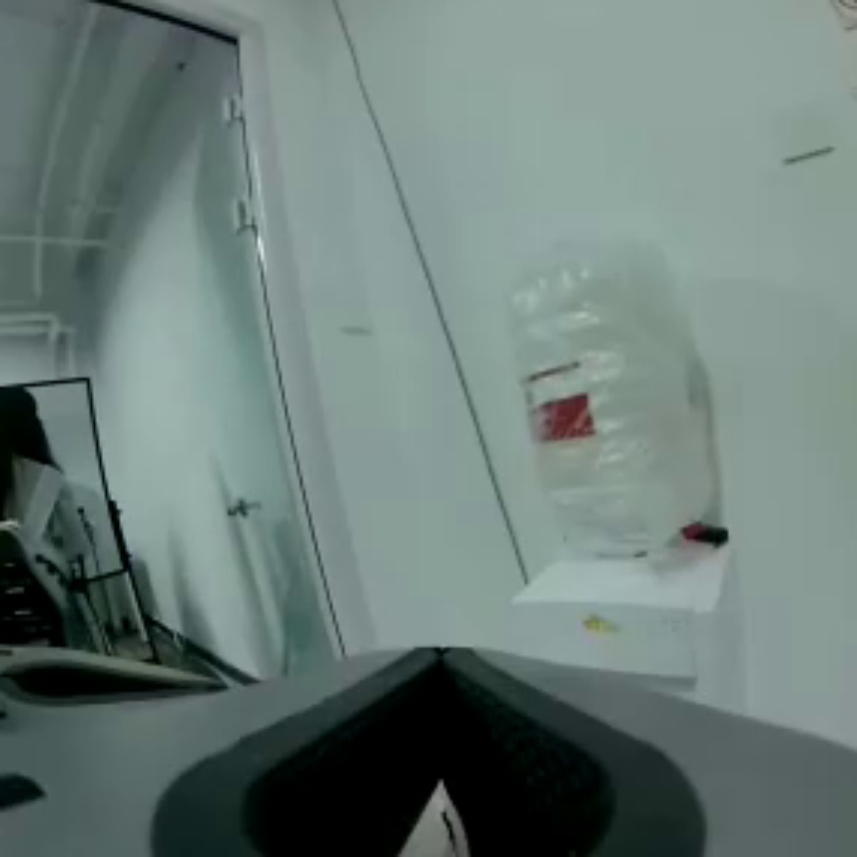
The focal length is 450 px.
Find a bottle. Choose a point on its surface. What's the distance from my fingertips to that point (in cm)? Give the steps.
Where the fingertips would meet: at (426, 625), depth ≈ 10.7 cm
Bottle: at (612, 412), depth ≈ 57.7 cm
Forward = object depth - fingertip depth = 57.7 - 10.7 = 47.0 cm
Right of the fingertips ≈ 21.4 cm
Down from the fingertips ≈ -5.3 cm
Straight-line distance = √(forward² + right² + down²) = √(47.0² + 21.4² + (-5.3)²) = 51.9 cm
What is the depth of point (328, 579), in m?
0.94
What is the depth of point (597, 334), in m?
0.58
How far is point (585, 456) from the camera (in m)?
0.60
